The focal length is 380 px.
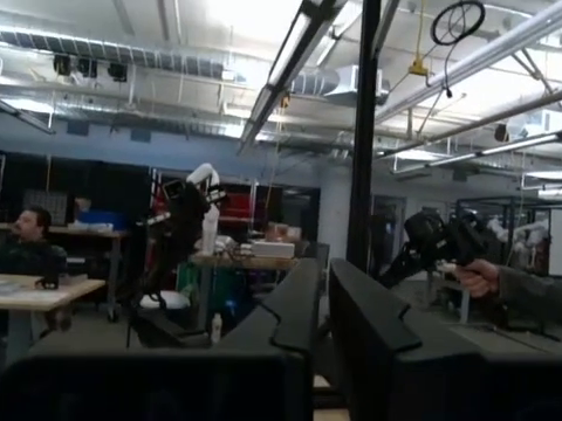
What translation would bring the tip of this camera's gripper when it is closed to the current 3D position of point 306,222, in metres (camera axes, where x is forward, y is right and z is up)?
(5.137, 0.337, -0.152)

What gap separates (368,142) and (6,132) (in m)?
5.318

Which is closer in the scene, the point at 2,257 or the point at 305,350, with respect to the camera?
the point at 305,350

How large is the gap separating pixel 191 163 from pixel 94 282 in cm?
281.4

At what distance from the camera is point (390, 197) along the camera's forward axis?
5331mm

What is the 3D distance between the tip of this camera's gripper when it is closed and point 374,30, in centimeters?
86.4

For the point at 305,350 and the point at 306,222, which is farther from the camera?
the point at 306,222

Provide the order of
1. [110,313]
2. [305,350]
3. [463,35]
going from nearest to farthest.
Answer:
[305,350] < [463,35] < [110,313]

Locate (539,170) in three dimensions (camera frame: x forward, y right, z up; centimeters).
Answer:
(521.9, 367.5, 57.5)

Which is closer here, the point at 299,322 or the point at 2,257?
the point at 299,322

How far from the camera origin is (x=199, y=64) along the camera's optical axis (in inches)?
153.34

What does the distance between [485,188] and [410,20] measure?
3.049 metres

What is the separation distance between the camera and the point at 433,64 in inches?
149.12

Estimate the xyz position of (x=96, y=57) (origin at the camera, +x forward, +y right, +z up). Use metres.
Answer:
(3.894, -1.862, 1.544)

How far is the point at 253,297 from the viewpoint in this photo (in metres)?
3.307

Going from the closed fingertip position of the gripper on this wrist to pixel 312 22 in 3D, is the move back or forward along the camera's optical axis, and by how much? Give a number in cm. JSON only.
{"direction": "forward", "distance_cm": 197.5}

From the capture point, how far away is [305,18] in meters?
2.074

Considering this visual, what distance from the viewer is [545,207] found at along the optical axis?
4.959 m

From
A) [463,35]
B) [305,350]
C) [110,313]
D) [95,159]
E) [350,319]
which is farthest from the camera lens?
[95,159]

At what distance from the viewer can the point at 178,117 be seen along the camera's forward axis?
476.6cm

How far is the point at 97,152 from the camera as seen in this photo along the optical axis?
486.6 centimetres

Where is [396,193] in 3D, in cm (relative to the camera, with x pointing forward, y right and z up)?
(533.9, 164.3, 24.0)

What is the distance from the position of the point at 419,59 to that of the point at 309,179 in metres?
3.132

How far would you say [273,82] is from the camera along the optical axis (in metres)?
2.901

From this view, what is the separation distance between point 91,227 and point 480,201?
16.713 ft

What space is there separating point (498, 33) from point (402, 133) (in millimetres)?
2089

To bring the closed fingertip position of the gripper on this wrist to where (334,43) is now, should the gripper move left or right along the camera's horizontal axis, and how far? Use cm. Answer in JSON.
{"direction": "right", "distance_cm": 52.2}
